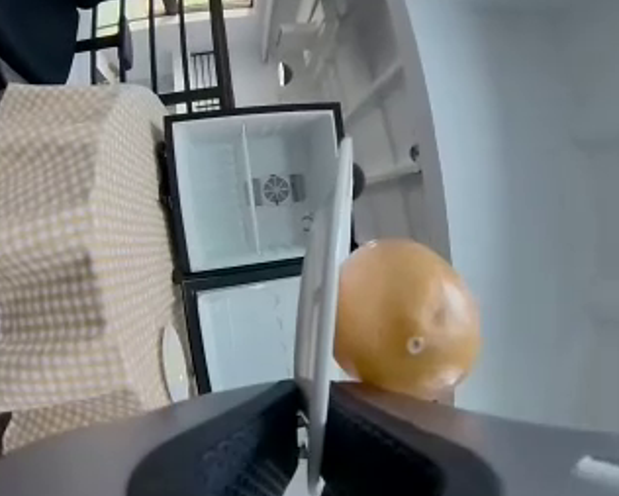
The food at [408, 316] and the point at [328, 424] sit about 0.05 meters from each other.
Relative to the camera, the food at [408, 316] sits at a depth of 0.11 meters.
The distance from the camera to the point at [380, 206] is 3.74 meters.
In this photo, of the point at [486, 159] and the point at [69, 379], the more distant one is the point at [486, 159].
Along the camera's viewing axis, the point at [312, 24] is 3.75 meters out.
